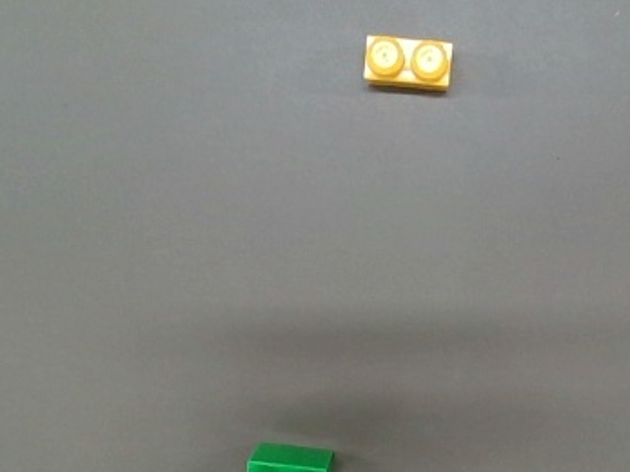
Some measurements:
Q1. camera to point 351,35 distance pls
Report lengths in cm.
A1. 54.4 cm

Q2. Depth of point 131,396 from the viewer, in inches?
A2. 23.7 in

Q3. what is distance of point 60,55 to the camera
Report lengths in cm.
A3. 57.5 cm

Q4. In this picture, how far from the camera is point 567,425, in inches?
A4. 21.8 in

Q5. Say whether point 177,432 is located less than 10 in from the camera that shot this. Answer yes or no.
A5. No

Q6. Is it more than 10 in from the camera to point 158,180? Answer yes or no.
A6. Yes

